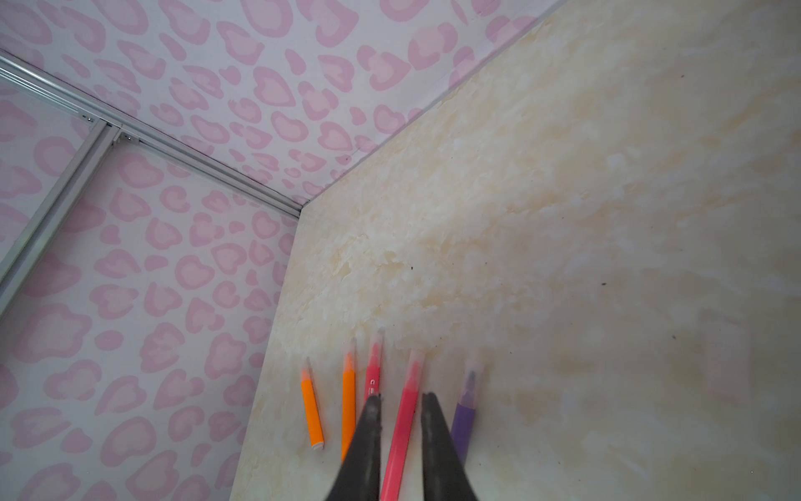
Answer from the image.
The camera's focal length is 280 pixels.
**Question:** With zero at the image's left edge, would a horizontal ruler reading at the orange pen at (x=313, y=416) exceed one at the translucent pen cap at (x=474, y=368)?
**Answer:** no

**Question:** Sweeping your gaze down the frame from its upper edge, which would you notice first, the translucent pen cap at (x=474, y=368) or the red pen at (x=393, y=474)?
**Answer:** the translucent pen cap

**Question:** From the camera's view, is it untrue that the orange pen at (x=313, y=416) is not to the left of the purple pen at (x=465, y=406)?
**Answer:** yes

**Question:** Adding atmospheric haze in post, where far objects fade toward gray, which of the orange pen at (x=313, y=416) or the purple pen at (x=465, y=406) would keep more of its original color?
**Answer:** the purple pen

